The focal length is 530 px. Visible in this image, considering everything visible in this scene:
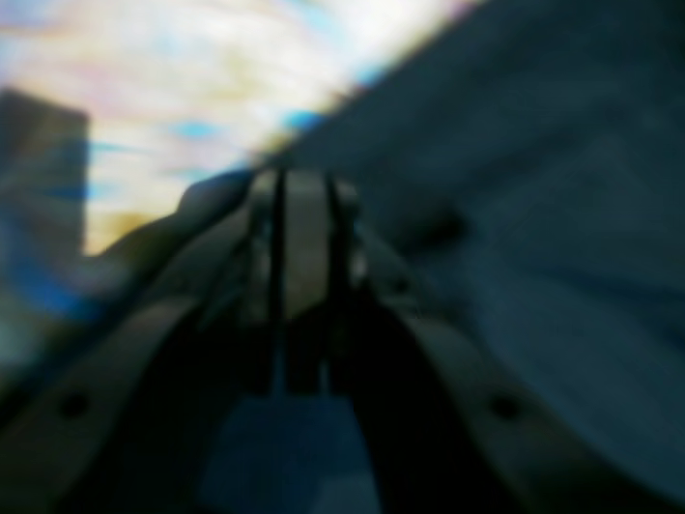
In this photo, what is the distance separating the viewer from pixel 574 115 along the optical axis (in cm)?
14.0

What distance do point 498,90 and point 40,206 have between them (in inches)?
4.20

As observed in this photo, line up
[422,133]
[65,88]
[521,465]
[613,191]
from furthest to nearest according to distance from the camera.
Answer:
[613,191] > [422,133] > [65,88] > [521,465]

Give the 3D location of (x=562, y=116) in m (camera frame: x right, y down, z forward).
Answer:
(0.056, -0.036, 0.139)

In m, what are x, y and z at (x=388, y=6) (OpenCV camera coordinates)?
(0.011, -0.058, 0.121)

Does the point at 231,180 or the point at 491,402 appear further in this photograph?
the point at 231,180

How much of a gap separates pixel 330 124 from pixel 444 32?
36mm

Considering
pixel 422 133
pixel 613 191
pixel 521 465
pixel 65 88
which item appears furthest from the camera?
pixel 613 191

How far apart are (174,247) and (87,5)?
2.02 inches

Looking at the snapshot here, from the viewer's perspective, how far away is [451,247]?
0.13 meters

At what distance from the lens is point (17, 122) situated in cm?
9.6

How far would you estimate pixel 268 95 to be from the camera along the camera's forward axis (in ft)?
0.37

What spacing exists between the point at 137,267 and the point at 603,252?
0.396ft

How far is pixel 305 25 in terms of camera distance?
11.4 cm

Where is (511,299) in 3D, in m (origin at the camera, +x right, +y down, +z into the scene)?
(0.043, 0.011, 0.138)

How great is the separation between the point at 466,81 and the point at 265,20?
0.05 m

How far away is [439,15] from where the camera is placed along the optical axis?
126 millimetres

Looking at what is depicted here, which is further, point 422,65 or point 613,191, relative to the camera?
point 613,191

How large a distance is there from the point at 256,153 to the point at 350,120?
0.075 ft

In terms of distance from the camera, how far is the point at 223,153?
111 millimetres

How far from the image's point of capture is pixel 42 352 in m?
0.10

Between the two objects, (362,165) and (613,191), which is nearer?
(362,165)

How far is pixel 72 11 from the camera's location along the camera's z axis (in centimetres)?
9.8
